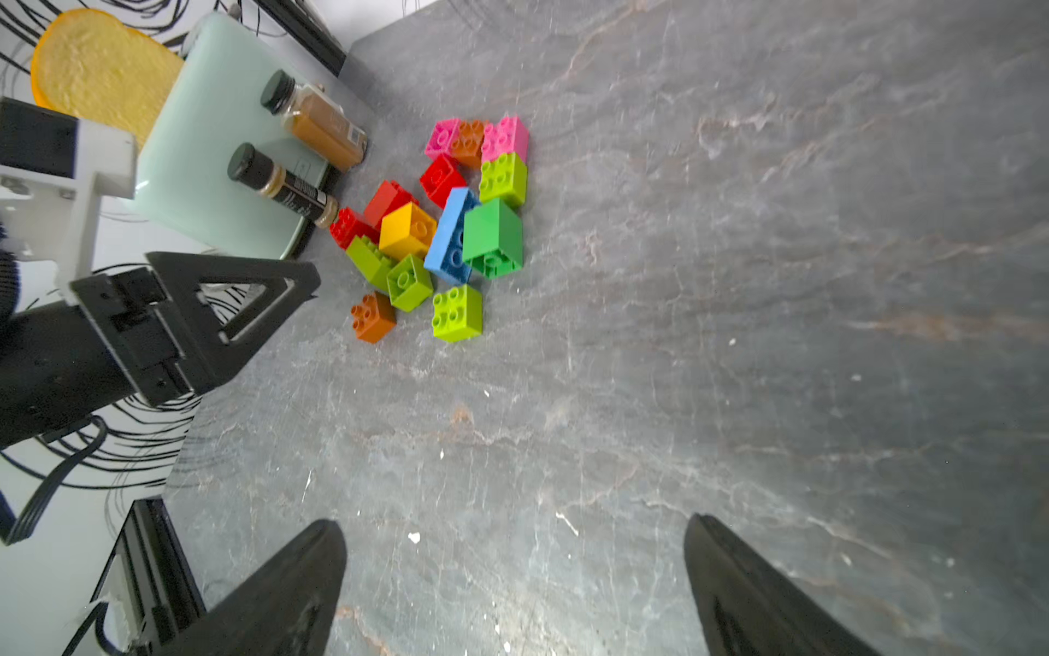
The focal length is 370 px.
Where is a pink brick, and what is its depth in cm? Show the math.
Pixel: (508, 133)
Edges: (484, 139), (528, 139)
Span in the image = 528 − 484 = 44 px
True span ≈ 3.7 cm
Depth = focal length × true span ÷ span in the image = 370 × 3.7 ÷ 44 = 31.1 cm
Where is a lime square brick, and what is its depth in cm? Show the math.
Pixel: (457, 324)
Edges: (434, 314), (482, 313)
Span in the image = √((482 − 434)² + (314 − 313)²) = 48 px
True span ≈ 3.6 cm
Depth = focal length × true span ÷ span in the image = 370 × 3.6 ÷ 48 = 27.8 cm
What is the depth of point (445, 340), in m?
0.29
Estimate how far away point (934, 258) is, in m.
0.15
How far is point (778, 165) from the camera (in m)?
0.19
